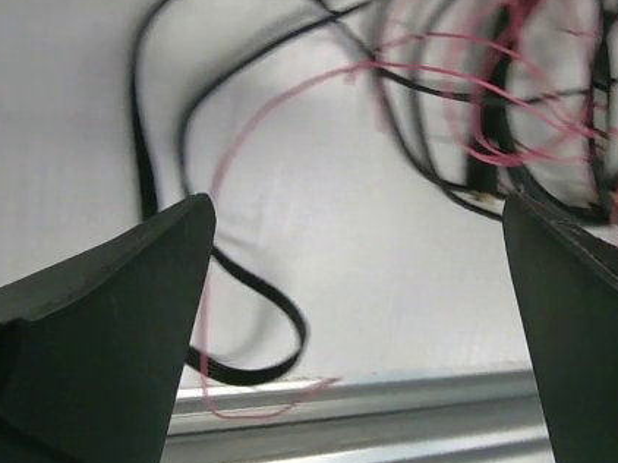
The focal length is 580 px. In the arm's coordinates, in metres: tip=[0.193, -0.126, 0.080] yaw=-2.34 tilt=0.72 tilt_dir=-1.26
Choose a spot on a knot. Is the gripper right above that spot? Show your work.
Knot: pixel (593, 59)
Where the gripper would land: (263, 146)
Gap right in the picture ≈ 0.153 m
Gap up in the picture ≈ 0.028 m
Picture right, in the arm's axes = (cos(yaw), sin(yaw)) = (cos(-2.34), sin(-2.34)) = (-0.696, -0.718)
Picture up, in the arm's axes = (-sin(yaw), cos(yaw)) = (0.718, -0.696)
Move = gap right × picture right + gap up × picture up = 0.153 × (-0.696, -0.718) + 0.028 × (0.718, -0.696) = (-0.086, -0.129) m
New position = tip + move = (0.193, -0.126) + (-0.086, -0.129) = (0.107, -0.255) m
Length of the move = √((-0.086)² + (-0.129)²) = 0.155 m
Lined up (within 0.02 m)? 0.155 ≥ 0.02, so no
